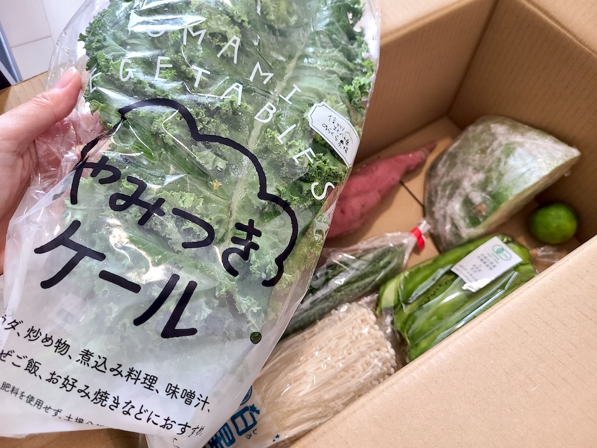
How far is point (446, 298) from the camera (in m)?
0.466
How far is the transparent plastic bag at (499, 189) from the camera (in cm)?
54.1
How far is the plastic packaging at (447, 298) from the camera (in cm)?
49.8
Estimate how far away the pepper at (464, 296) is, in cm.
49.8
